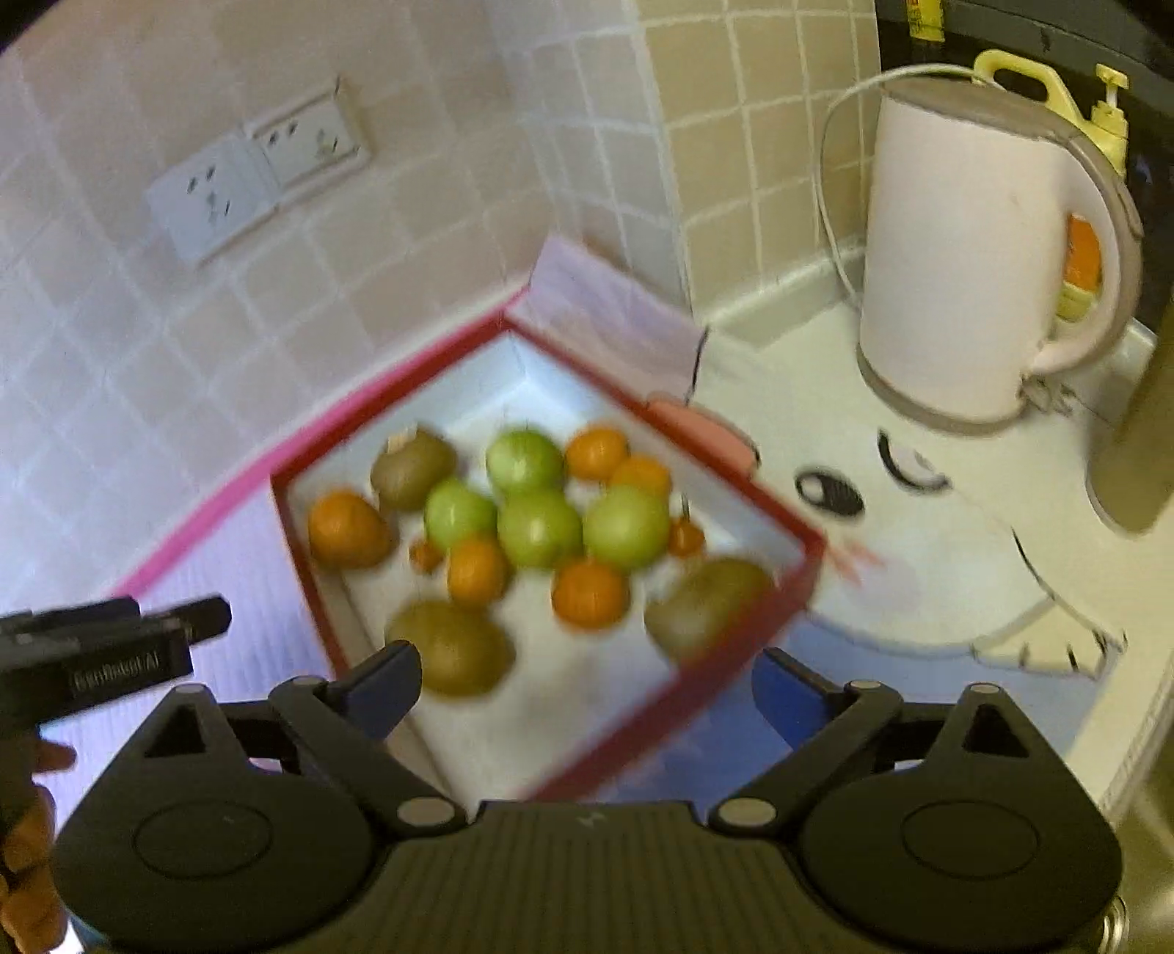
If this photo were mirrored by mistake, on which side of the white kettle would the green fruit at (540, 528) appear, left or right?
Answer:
right
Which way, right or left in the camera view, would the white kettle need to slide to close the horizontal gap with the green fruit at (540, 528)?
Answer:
left
